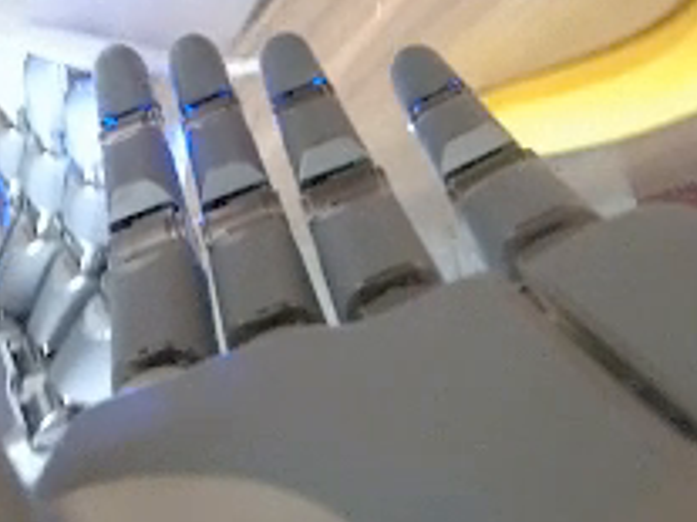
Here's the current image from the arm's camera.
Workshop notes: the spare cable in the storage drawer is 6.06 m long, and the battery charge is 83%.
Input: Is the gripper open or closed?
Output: Open, with fingers extended
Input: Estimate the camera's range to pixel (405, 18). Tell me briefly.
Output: Around 11 inches.
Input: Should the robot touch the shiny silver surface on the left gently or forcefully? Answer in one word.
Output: Gently
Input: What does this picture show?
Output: A grey robotic hand with jointed fingers and small blue lights is stretched out near a shiny silver segmented surface, with a curved yellow shape at the upper right.
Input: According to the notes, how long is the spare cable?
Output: 6.06 m
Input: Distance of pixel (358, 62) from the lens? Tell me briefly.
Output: 12 inches, roughly.
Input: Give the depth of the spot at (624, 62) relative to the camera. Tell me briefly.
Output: It's 13 inches away.
